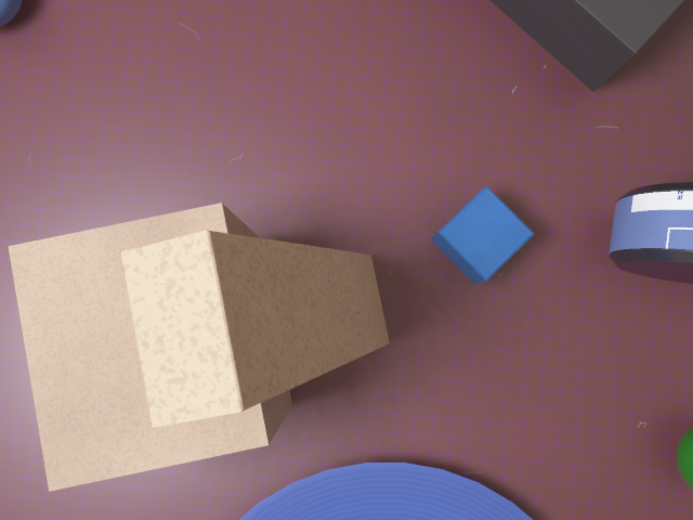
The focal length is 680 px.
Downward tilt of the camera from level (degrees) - 85 degrees
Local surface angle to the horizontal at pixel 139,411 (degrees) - 0 degrees
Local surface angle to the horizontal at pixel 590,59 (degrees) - 90 degrees
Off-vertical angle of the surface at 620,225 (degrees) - 1 degree
